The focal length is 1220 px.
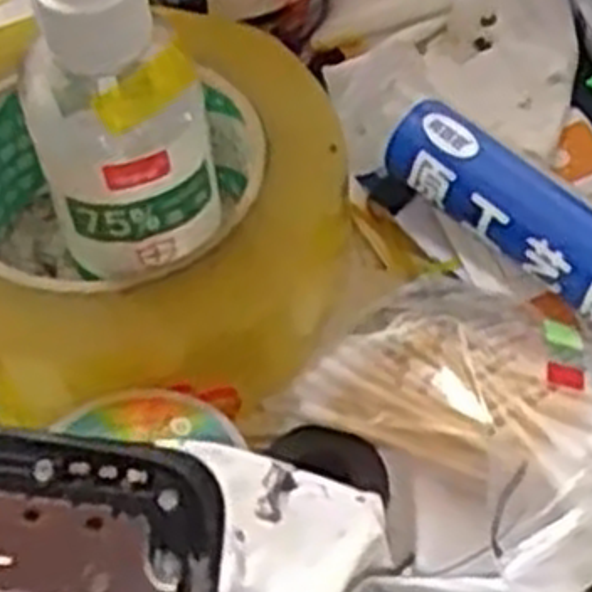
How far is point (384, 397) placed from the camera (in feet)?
0.946

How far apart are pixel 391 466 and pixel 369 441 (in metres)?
0.010

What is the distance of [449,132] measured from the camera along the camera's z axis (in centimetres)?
31.1

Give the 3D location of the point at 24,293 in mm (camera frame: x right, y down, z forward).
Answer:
(-64, -1, 295)

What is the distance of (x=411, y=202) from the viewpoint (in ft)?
1.117

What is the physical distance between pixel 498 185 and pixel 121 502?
0.578 ft

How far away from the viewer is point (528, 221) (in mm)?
300

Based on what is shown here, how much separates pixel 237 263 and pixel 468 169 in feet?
0.208

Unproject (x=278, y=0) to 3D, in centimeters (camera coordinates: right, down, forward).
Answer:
(-0.5, -9.0, 37.1)

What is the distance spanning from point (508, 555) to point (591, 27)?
7.26 inches

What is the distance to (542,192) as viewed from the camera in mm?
297

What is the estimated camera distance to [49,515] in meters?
0.152

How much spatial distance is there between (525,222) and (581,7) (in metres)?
0.104

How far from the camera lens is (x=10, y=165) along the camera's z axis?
0.348 meters

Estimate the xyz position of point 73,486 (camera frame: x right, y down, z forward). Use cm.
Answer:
(-2.7, 2.3, 15.2)

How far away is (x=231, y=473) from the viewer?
0.888 ft

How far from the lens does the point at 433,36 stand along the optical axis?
14.69 inches

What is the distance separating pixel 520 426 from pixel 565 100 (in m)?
0.122
